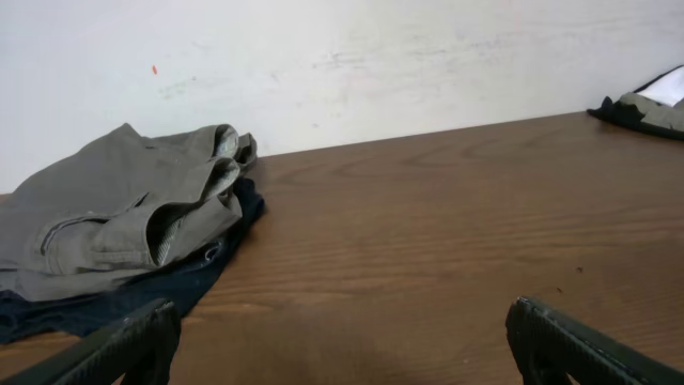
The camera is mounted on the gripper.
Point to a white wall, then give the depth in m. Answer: x=353, y=54, 0.554 m
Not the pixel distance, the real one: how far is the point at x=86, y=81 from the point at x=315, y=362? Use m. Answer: 0.542 m.
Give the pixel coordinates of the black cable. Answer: No black cable in view, so I can't say.
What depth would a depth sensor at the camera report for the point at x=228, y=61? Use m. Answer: 0.536 m.
